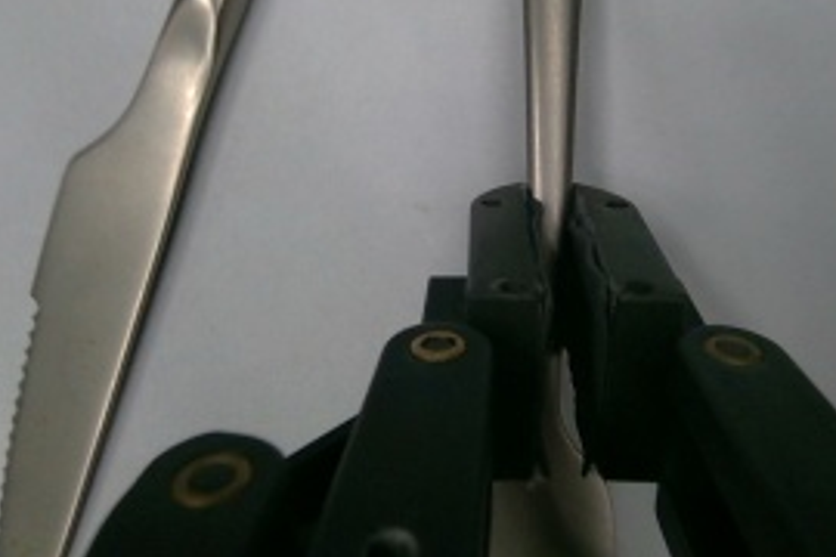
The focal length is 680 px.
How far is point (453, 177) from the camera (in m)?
0.117
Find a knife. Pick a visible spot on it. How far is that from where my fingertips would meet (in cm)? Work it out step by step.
Where the fingertips would meet: at (532, 228), depth ≈ 11.2 cm
Knife: at (122, 184), depth ≈ 11.8 cm
Forward = object depth − fingertip depth = 11.8 − 11.2 = 0.6 cm
Right of the fingertips ≈ -7.1 cm
Down from the fingertips ≈ -0.7 cm
Straight-line distance = √(forward² + right² + down²) = √(0.6² + (-7.1)² + (-0.7)²) = 7.2 cm
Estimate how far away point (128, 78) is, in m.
0.119
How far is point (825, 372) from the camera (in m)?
0.113
